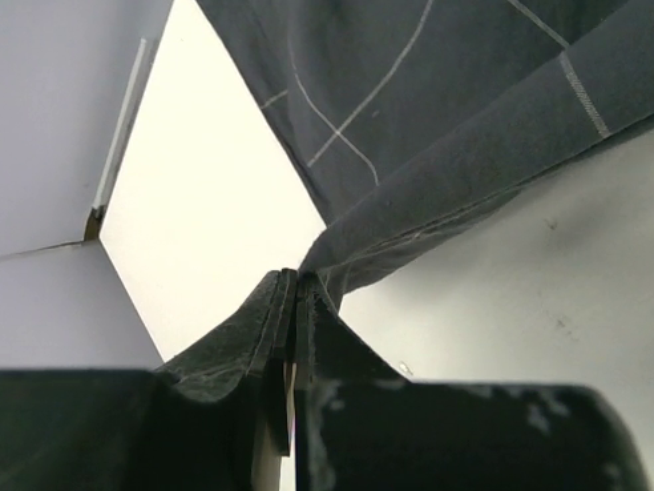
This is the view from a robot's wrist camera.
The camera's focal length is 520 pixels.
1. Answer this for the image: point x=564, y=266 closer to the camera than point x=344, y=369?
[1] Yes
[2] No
[2] No
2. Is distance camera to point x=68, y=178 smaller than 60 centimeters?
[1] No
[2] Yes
[2] Yes
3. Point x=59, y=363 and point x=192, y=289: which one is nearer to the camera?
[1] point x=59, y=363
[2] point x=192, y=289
[2] point x=192, y=289
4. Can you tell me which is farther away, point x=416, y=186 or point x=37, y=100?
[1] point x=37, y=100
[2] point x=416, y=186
[1] point x=37, y=100
